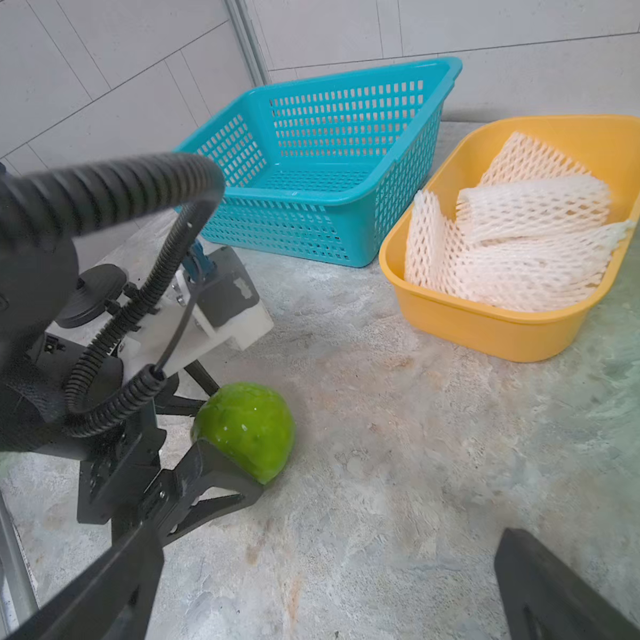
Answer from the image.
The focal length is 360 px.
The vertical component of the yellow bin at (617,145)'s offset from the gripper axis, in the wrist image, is nine centimetres up.
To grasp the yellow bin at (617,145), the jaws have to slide right.
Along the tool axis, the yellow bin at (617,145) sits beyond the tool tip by thirty centimetres.
